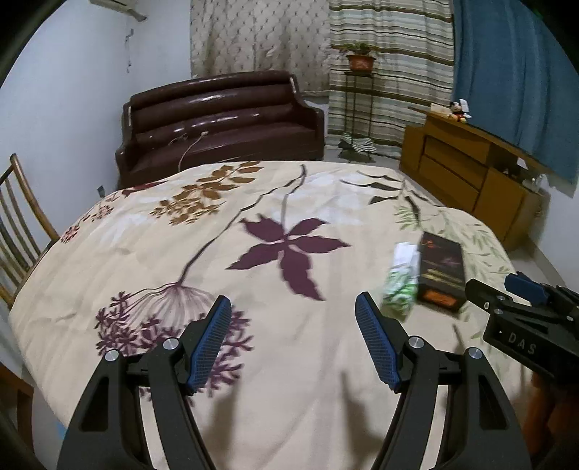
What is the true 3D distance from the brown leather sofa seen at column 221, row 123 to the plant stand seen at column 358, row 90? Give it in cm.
143.0
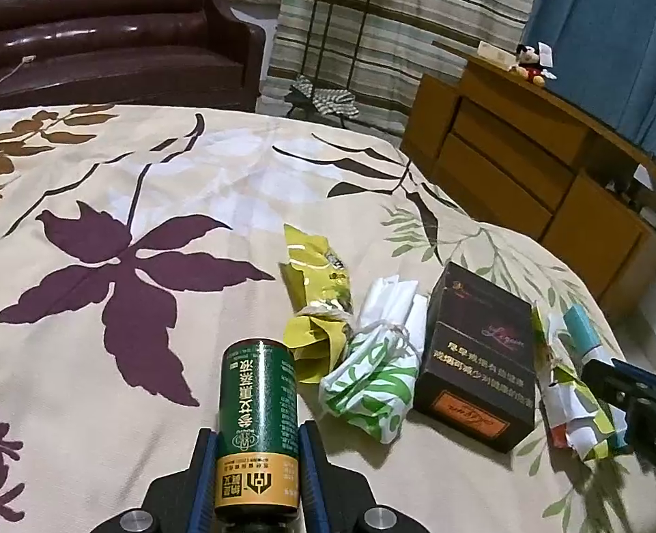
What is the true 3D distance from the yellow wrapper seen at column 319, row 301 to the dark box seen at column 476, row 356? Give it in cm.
7.0
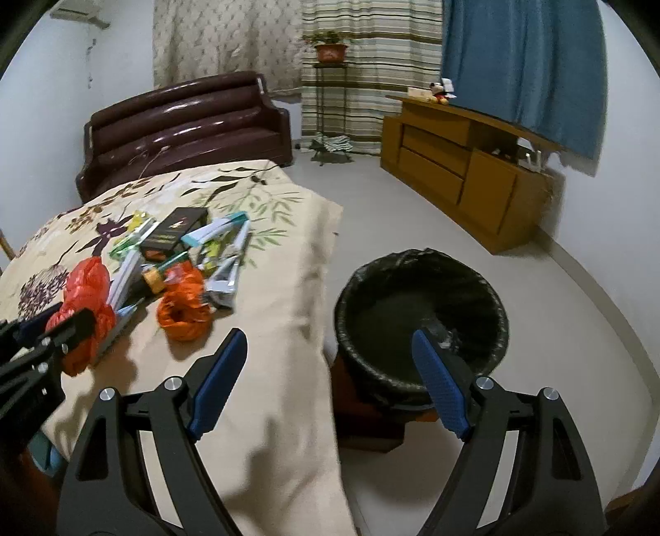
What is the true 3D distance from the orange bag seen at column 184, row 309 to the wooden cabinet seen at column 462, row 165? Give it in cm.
149.8
